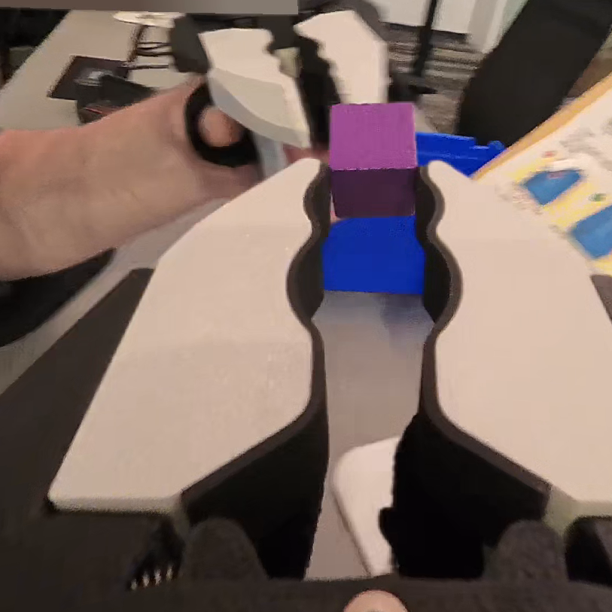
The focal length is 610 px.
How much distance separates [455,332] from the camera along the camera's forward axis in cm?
8.4

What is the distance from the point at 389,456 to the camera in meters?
0.45

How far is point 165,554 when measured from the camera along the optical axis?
70mm

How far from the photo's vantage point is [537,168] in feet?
1.17

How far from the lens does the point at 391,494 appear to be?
1.376 feet

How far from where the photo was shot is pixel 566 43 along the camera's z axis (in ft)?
3.97

